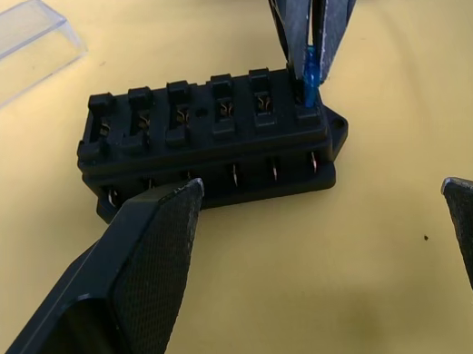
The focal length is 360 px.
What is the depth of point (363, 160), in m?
0.148
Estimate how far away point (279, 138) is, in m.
0.124
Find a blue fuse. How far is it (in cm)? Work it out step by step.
Pixel: (311, 75)
Edge pixels: (311, 45), (311, 106)
Apparent span = 106 − 45 = 61 px
Actual span ≈ 2.0 cm
Distance = focal length × actual span / apparent span = 360 × 2.0 / 61 = 11.8 cm
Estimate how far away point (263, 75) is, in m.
0.136
